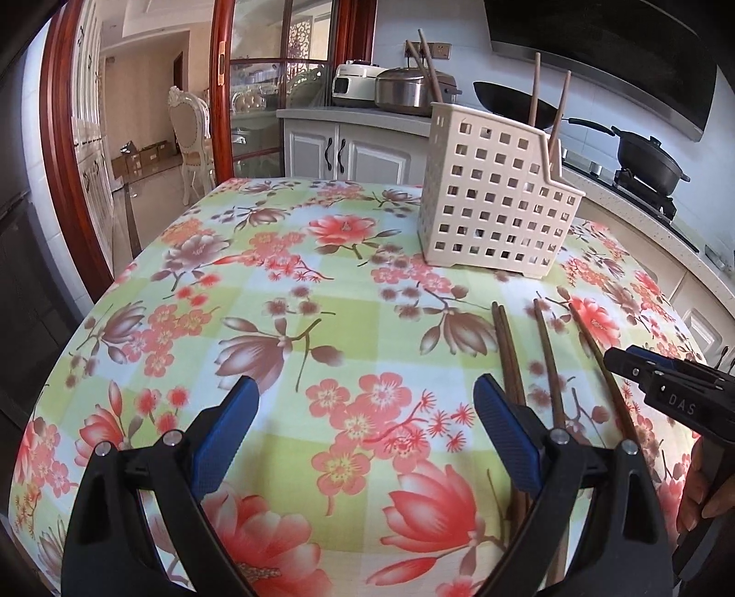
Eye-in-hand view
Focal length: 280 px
### I need to know: is the spot at pixel (x=433, y=194) nearer the camera than the spot at pixel (x=217, y=79) is? Answer yes or no.
yes

### I need to know: is the spot at pixel (x=204, y=111) nearer the camera than the spot at pixel (x=356, y=297) is? Answer yes or no.
no

### I need to know: is the spot at pixel (x=587, y=239) nearer the camera than the spot at pixel (x=438, y=76) is? Answer yes or no.
yes

### If I'm looking through this camera, how far away is the spot at pixel (x=369, y=163)?
About 85.8 centimetres from the camera.

### Estimate the true distance between the spot at pixel (x=438, y=76) and the spot at pixel (x=356, y=297).
Straight line: 105.7 centimetres.

